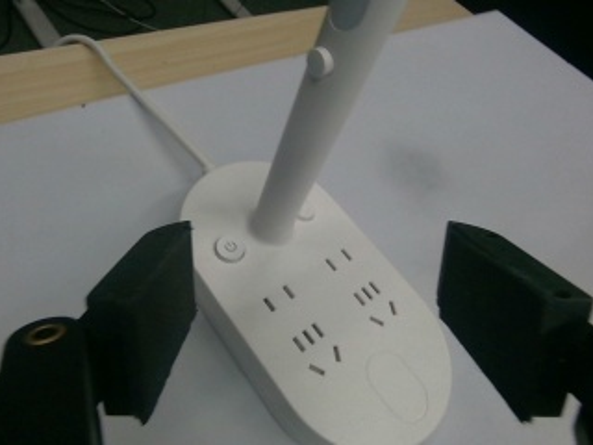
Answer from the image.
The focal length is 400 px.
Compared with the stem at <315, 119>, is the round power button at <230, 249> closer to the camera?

nope

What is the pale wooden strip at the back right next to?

The white tabletop surface

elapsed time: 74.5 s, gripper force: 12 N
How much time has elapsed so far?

The elapsed time is 74.5 s.

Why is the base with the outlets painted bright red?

The base with the outlets is actually white, not red.

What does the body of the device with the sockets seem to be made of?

Smooth plastic

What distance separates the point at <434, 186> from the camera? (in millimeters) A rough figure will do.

334 mm

